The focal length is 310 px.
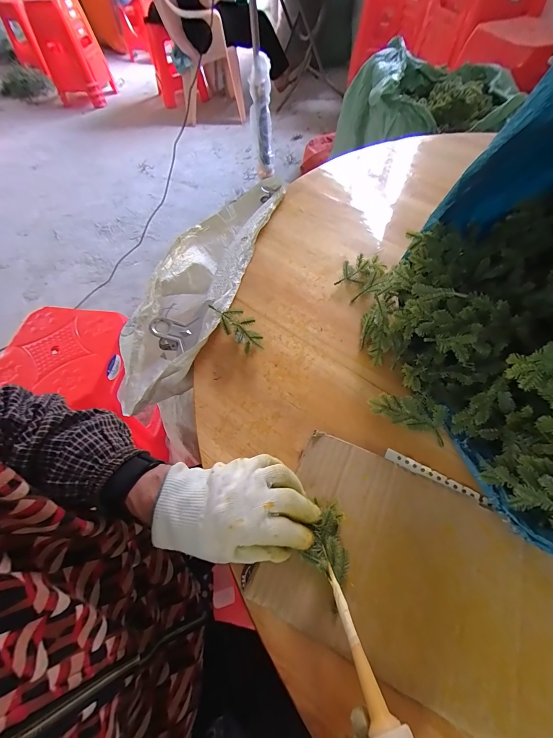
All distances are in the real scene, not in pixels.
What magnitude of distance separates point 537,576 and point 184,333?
0.446 meters

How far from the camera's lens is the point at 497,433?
307 millimetres

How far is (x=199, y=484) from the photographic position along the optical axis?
0.276m

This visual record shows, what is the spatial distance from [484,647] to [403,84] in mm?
1473

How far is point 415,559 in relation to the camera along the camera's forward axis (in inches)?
10.86

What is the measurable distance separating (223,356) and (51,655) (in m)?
0.295

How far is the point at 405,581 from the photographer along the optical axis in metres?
0.268

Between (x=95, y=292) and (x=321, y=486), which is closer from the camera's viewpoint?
(x=321, y=486)

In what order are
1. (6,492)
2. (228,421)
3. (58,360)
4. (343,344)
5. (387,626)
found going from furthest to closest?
(58,360), (343,344), (228,421), (387,626), (6,492)

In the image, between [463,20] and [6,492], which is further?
[463,20]

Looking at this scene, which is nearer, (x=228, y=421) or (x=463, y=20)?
(x=228, y=421)

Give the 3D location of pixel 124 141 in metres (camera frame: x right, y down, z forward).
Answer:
(-0.971, -1.457, 1.960)

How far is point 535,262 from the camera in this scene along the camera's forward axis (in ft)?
1.166

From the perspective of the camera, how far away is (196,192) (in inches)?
76.27

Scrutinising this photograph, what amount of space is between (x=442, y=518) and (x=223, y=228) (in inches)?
22.37

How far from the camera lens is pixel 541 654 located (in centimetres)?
24.3

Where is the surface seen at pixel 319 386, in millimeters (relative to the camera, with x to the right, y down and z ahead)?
(54, 21, 379)

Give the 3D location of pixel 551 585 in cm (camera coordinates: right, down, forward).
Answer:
(24.0, 18.9, 26.7)

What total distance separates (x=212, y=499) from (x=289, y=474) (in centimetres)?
7.0

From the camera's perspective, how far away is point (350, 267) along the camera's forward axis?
464 millimetres

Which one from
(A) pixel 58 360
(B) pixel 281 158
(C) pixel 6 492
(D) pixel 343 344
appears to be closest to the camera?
(C) pixel 6 492

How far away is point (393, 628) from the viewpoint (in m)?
0.253

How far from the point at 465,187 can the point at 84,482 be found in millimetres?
470
